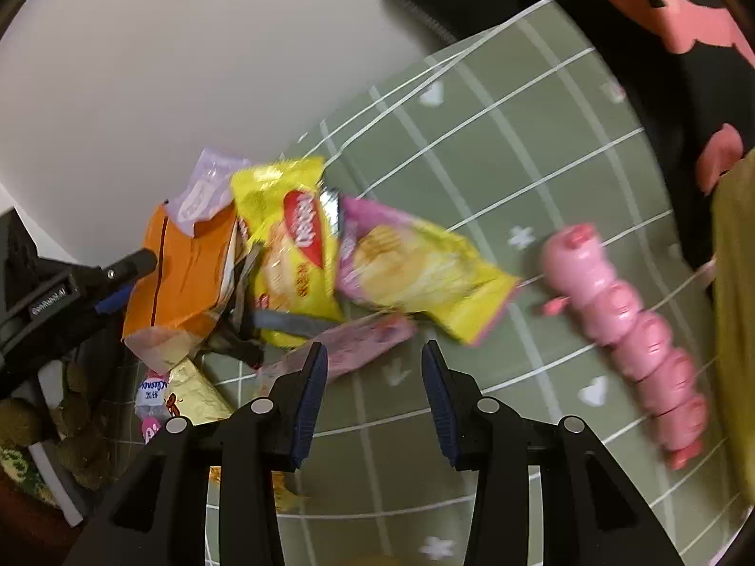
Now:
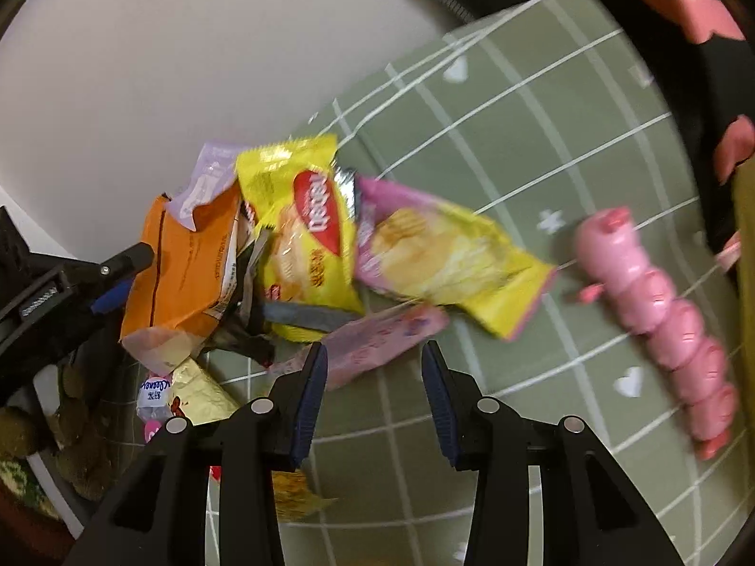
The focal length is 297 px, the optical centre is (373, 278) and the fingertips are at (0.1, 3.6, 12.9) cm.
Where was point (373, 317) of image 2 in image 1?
[351, 325]
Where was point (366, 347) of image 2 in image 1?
[342, 352]
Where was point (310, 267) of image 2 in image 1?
[296, 279]
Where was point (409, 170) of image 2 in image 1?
[389, 189]
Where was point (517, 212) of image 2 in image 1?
[489, 229]
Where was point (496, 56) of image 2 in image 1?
[470, 79]
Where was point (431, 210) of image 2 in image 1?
[407, 228]
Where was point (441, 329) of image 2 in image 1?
[409, 337]
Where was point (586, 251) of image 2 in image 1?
[552, 266]
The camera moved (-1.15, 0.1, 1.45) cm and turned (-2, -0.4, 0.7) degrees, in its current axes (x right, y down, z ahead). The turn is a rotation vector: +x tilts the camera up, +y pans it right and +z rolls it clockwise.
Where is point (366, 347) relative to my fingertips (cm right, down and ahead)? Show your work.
In image 1: (342, 352)
Lens distortion: small
Without the rotation = (342, 352) rotated by (2, 0.4, -0.7) degrees = (345, 341)
Parallax in x = 345 - 366 = -21 px
Pixels from centre = 345 - 373 = -28 px
Depth = (focal length * move right - pixels from centre * move ahead) / parallax = (297 * (-1.15) - (-28) * 1.45) / (-21) = (-341.55 - (-40.6)) / (-21) = -300.95 / (-21) = 14.3 cm
Right of the camera = (x - centre x) * depth / focal length = (366 - 373) * 14.3 / 297 = -0.3 cm
Down from the camera = (y - centre y) * depth / focal length = (347 - 278) * 14.3 / 297 = 3.3 cm
From the fingertips = (right, down, depth) - fingertips = (-0.3, 3.3, 14.3) - (0.1, 3.6, 12.9) = (-0.4, -0.3, 1.4) cm
Between the fingers? maybe
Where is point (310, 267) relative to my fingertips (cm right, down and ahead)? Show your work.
In image 1: (296, 279)
Lens distortion: too large to triangulate
Depth ≈ 16.4 cm
Right of the camera = (x - centre x) * depth / focal length = (310 - 373) * 16.4 / 297 = -3.5 cm
Down from the camera = (y - centre y) * depth / focal length = (267 - 278) * 16.4 / 297 = -0.6 cm
From the fingertips = (right, down, depth) - fingertips = (-3.5, -0.6, 16.4) - (0.1, 3.6, 12.9) = (-3.6, -4.2, 3.5) cm
Between the fingers? no
